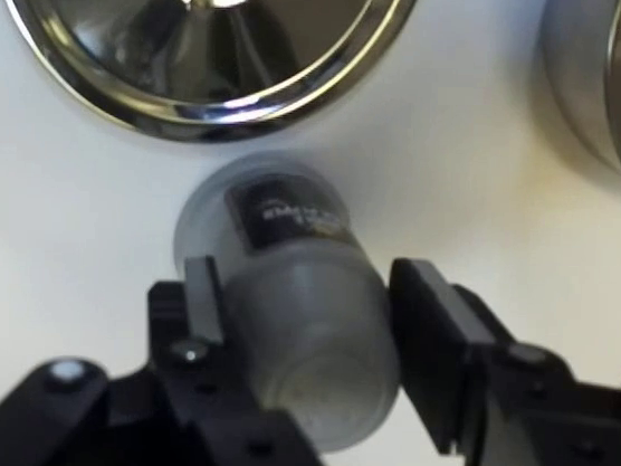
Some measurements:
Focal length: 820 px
Question: depth of the spot at (536, 431)
Answer: 4.3 inches

Question: I'd like the distance from the camera to the point located at (292, 293).
Answer: 6.5 inches

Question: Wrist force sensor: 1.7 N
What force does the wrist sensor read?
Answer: 1.7 N

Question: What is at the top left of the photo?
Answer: A shiny, round metal object

Question: Quick one: depth of the spot at (28, 338)?
Answer: 9.4 inches

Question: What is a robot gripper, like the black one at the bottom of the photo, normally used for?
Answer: Grasping and holding objects

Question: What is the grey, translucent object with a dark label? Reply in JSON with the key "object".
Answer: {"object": "plastic container"}

